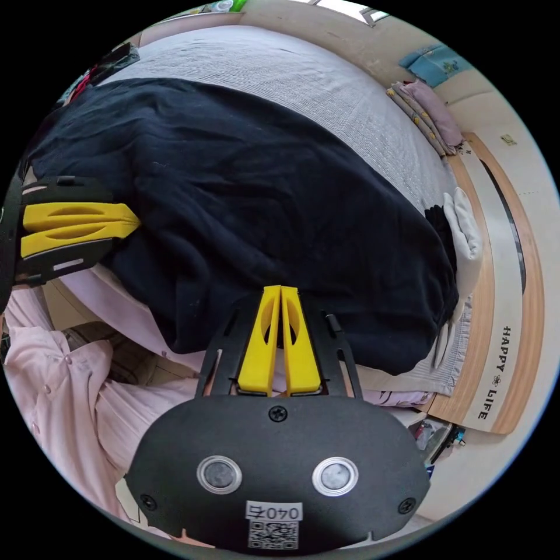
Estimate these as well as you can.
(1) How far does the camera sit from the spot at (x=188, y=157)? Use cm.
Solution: Around 12.8 centimetres
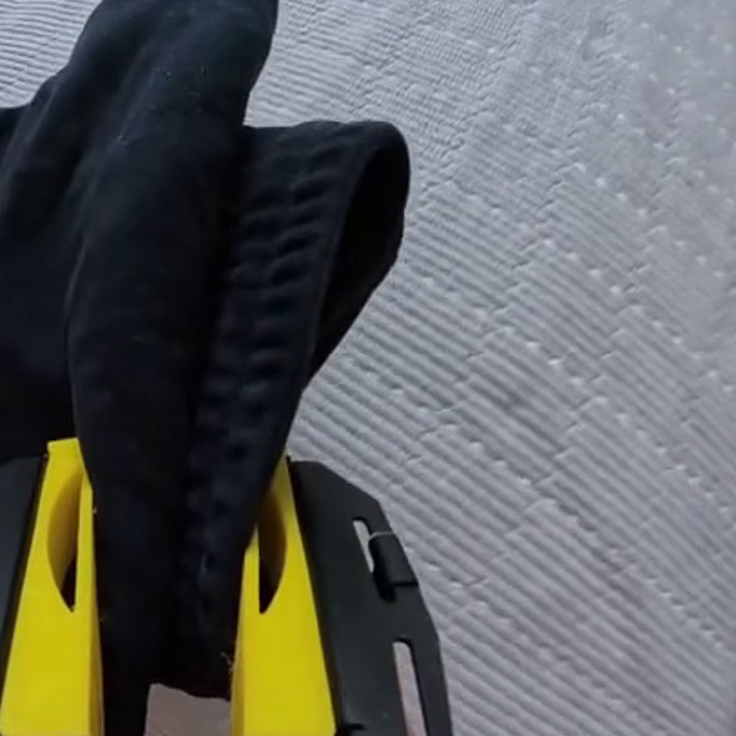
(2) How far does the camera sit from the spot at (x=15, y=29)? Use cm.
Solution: Around 37.7 centimetres
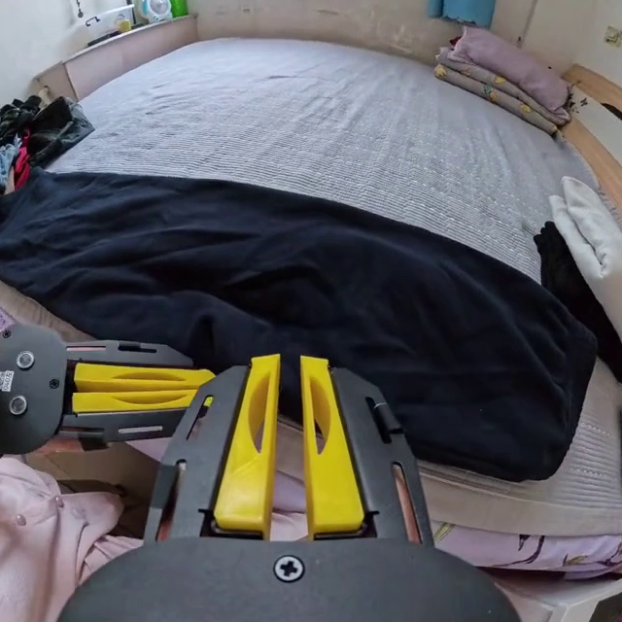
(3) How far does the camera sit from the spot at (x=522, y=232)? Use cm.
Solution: Around 45.9 centimetres
